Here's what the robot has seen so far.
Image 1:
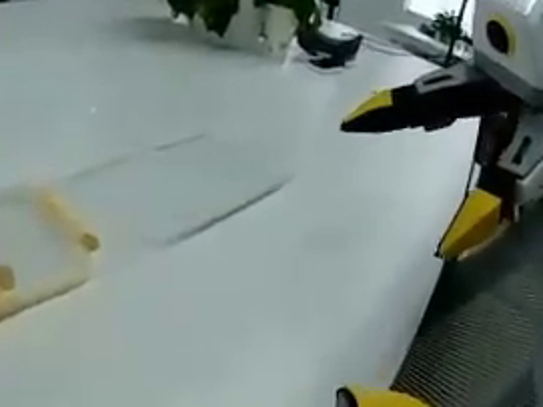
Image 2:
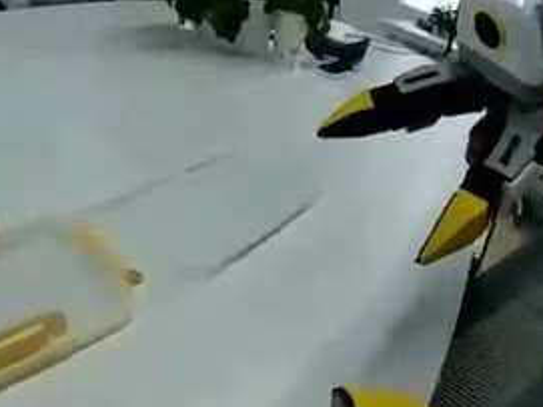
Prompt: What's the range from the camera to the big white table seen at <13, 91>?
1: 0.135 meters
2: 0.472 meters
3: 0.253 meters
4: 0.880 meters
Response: 2

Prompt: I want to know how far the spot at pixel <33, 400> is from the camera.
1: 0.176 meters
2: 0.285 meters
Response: 1

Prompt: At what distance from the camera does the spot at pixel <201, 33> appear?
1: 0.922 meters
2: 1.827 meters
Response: 1

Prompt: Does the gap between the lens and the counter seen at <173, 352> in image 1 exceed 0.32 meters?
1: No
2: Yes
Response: 1

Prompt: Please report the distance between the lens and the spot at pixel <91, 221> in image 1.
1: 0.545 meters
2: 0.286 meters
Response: 2

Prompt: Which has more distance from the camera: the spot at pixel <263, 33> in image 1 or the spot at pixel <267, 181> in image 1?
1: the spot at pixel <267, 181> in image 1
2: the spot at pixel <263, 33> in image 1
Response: 2

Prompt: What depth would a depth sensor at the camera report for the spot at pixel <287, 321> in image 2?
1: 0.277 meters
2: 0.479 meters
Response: 1

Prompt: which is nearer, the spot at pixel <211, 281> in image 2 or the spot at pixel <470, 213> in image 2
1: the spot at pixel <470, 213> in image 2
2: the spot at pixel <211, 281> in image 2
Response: 1

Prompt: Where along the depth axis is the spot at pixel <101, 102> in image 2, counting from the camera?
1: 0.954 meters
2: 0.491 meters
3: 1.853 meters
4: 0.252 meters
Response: 2

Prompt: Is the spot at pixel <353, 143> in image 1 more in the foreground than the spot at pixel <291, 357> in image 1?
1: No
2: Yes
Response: 1

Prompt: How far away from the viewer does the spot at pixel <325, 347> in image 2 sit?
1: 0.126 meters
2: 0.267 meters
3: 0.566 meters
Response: 2

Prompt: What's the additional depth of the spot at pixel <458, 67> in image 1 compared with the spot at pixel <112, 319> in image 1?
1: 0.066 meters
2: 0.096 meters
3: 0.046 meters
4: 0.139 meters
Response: 2

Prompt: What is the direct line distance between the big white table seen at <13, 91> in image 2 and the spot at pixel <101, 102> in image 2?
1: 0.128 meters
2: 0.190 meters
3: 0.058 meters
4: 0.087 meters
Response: 1

